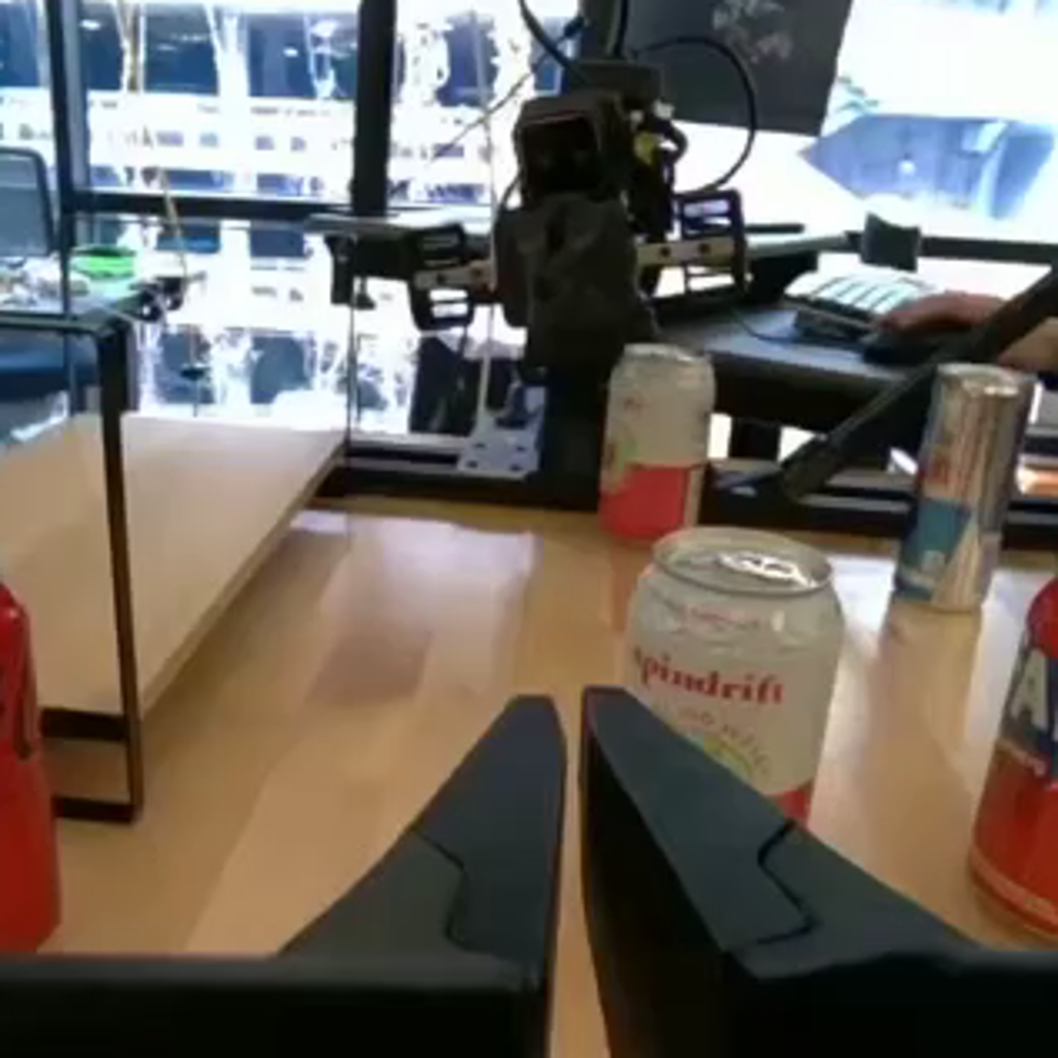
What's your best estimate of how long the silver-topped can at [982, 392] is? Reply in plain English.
The maximum extent of the silver-topped can at [982, 392] is roughly 13.5 cm.
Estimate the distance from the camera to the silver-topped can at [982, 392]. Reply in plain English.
The distance from the camera to the silver-topped can at [982, 392] is 58.8 cm.
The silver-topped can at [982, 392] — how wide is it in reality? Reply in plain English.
Measured across, the silver-topped can at [982, 392] comes to 5.0 cm.
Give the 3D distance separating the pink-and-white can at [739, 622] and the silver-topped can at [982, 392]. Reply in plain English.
Taking depth into account, the pink-and-white can at [739, 622] and the silver-topped can at [982, 392] are 36.3 cm apart.
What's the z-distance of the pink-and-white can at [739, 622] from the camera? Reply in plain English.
Along the camera's viewing axis, the pink-and-white can at [739, 622] is 31.2 cm out.
